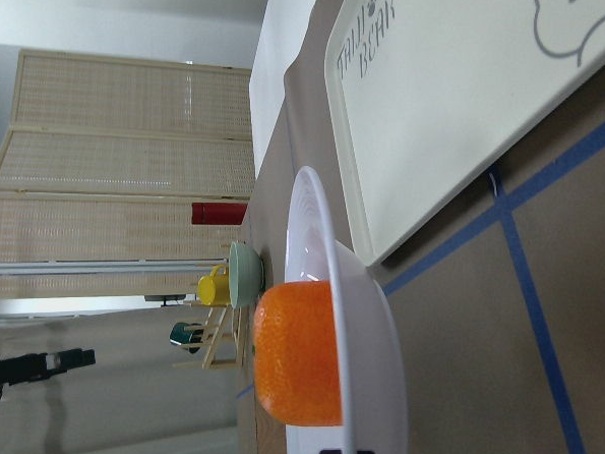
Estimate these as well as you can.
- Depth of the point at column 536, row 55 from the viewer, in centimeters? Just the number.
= 24.0
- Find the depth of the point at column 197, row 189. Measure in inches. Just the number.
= 85.9
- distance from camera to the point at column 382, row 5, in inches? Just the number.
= 16.3
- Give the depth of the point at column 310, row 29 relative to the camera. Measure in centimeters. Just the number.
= 63.7
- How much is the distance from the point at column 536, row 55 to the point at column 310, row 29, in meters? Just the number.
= 0.450
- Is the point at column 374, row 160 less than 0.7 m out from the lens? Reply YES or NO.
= YES
